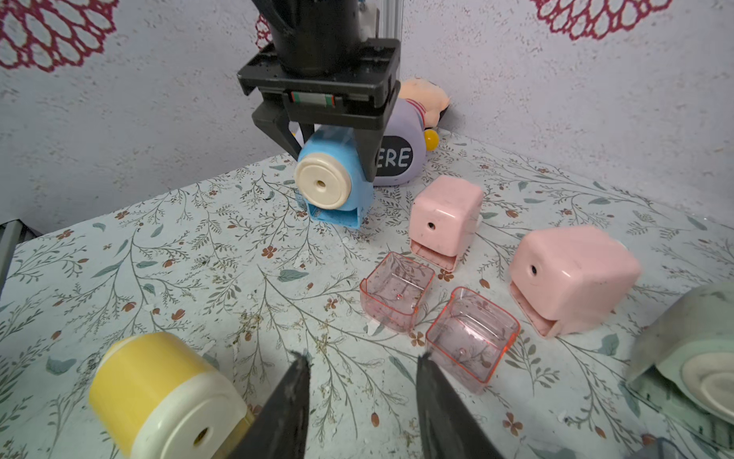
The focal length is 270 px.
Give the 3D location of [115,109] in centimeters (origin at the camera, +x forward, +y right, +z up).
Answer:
(39.4, -38.0, 16.9)

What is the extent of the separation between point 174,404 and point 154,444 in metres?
0.015

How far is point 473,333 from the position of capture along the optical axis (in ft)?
0.792

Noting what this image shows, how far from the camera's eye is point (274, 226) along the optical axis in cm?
35.8

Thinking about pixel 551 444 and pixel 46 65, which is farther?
pixel 46 65

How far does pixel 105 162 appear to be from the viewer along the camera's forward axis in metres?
0.414

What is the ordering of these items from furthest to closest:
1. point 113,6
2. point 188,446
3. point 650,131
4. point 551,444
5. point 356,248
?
point 650,131
point 113,6
point 356,248
point 551,444
point 188,446

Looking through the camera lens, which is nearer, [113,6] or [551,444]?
[551,444]

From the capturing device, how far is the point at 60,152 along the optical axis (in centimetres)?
37.7

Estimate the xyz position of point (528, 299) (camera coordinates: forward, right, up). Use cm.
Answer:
(22.6, 13.4, -5.4)

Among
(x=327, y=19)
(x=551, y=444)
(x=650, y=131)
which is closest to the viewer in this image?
(x=327, y=19)

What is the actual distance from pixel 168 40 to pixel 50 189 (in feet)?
0.890

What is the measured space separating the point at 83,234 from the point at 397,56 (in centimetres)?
45.1

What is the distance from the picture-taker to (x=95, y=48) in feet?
1.163

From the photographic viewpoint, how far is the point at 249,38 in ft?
1.532

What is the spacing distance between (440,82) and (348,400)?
0.618m

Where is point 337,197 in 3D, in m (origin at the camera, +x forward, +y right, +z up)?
(0.222, -0.025, 0.025)

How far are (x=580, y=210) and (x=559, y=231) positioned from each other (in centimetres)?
20.4

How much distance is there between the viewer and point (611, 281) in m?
0.194

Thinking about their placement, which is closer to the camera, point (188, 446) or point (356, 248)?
point (188, 446)

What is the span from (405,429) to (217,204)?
36.7 centimetres

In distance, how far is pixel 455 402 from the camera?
0.244ft

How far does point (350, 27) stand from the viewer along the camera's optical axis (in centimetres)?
16.1
